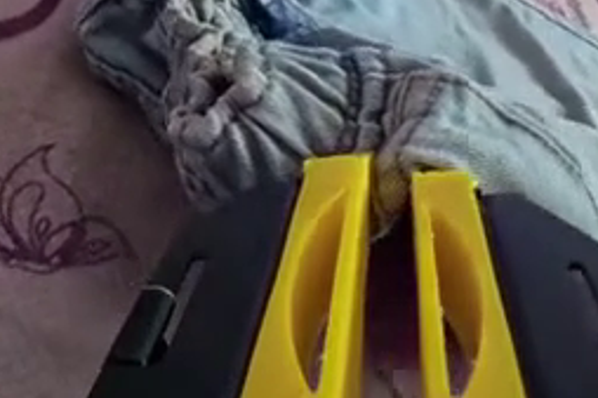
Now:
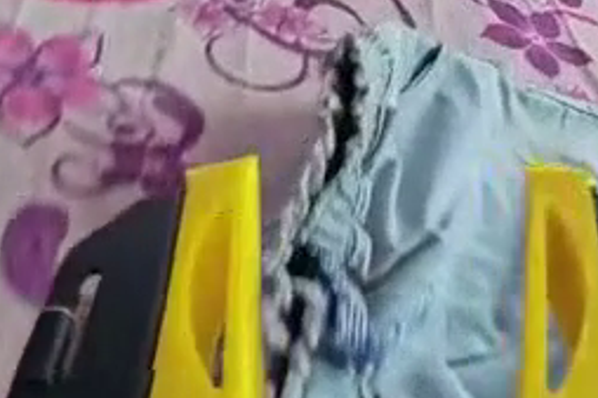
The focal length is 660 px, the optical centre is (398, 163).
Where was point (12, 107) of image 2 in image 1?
out of view
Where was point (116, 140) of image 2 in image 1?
out of view
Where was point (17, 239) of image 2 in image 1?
out of view
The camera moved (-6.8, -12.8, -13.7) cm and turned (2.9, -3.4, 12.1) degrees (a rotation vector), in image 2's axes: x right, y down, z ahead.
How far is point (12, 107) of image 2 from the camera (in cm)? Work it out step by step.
Match in image 1: out of view, so can't triangulate
Depth by eye ≈ 62.7 cm
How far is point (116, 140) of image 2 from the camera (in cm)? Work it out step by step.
Match in image 1: out of view, so can't triangulate
Depth by eye ≈ 65.8 cm
